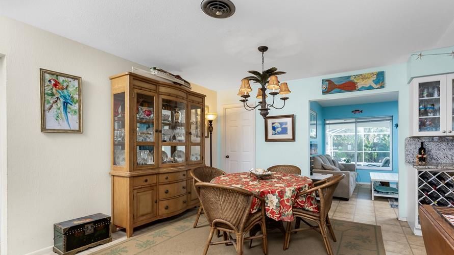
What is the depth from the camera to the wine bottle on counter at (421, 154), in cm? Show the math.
Edge pixels: (421, 141), (423, 165)
True span across the line of sight ≈ 33.7 cm
Span in the image = √((423 − 421)² + (165 − 141)²) = 24 px
Focal length ≈ 220 px
Distance from the camera = focal length × true span / span in the image = 220 × 33.7 / 24 = 308.9 cm
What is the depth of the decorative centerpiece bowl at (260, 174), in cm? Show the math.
Edge pixels: (249, 172), (272, 174)
True span across the line of sight ≈ 27.2 cm
Span in the image = √((272 − 249)² + (174 − 172)²) = 23 px
Distance from the camera = focal length × true span / span in the image = 220 × 27.2 / 23 = 260.2 cm
